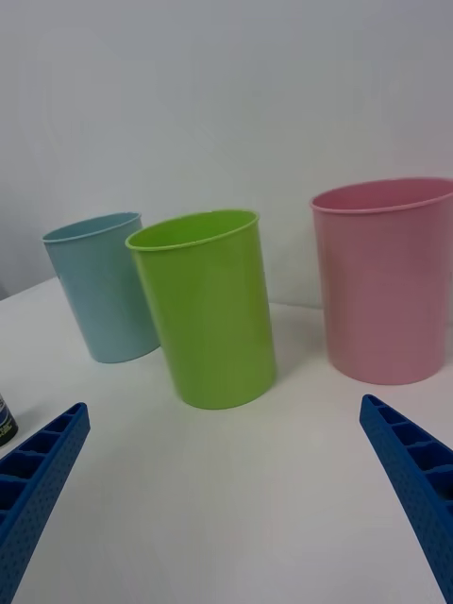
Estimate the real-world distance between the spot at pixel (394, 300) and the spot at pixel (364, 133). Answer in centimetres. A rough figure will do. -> 22 cm
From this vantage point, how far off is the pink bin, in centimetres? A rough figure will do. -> 37 cm
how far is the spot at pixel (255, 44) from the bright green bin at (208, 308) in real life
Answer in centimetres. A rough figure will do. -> 36 cm
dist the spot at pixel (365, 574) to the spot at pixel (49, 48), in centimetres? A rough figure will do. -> 93 cm
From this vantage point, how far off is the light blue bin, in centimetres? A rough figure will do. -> 56 cm
